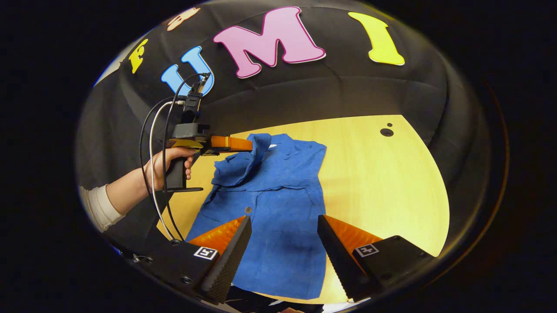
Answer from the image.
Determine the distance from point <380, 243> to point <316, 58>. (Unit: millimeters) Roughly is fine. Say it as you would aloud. Five hundred thirty-six millimetres.
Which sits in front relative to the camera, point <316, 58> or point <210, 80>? Point <316, 58>.
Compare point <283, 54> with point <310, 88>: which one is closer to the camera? Point <283, 54>.
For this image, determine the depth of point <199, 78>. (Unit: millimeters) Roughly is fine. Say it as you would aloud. Four hundred seventy-three millimetres.
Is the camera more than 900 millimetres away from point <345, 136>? No.
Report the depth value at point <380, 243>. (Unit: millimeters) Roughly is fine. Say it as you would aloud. Fifty-nine millimetres.
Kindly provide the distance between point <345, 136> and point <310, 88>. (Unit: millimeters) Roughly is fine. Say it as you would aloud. Two hundred forty-eight millimetres.
